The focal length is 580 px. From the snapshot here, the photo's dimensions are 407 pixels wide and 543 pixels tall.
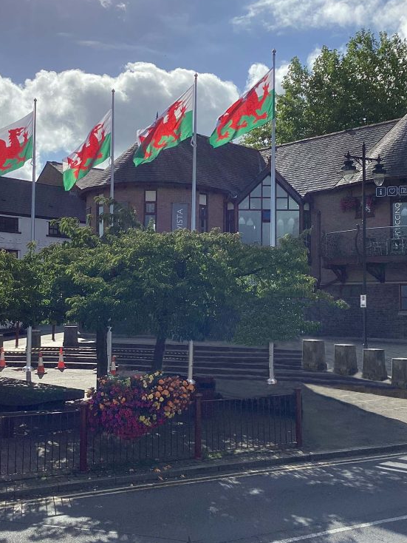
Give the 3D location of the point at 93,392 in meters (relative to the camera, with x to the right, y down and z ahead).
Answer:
(-2.16, 2.37, 11.32)

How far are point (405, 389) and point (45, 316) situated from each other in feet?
35.0

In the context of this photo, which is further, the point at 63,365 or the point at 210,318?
the point at 63,365

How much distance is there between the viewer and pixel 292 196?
31.8 metres

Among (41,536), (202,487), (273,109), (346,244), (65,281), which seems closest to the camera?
(41,536)

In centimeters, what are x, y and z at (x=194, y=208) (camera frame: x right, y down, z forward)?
(-28, -195, 1774)

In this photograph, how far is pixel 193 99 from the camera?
17.8 metres

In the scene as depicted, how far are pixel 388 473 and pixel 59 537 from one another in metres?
6.00

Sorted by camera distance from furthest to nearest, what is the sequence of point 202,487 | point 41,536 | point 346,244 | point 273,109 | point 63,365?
1. point 346,244
2. point 63,365
3. point 273,109
4. point 202,487
5. point 41,536

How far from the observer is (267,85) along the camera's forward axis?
56.0ft

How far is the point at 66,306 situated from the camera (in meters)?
14.3

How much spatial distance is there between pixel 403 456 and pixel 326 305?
775 inches

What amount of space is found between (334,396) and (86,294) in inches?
321

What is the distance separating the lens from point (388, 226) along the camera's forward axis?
2901 centimetres

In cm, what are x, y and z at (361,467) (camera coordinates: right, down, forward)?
(294, 365, 1092)

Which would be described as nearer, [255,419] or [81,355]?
[255,419]

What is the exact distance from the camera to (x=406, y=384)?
17453 millimetres

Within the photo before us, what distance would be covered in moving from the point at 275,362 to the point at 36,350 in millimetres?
10341

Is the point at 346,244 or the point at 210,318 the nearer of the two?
the point at 210,318

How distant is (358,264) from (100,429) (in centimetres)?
2100

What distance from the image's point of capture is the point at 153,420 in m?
11.0

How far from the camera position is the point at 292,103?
48207 millimetres

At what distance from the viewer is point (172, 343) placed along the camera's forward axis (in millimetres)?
24448
